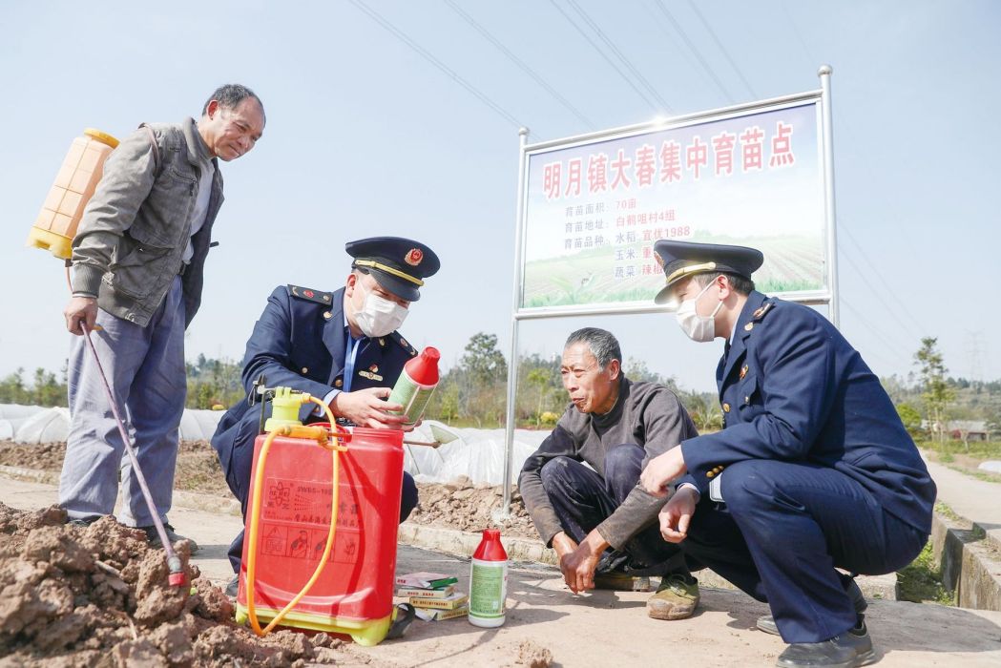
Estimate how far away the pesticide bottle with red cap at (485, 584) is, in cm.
226.4
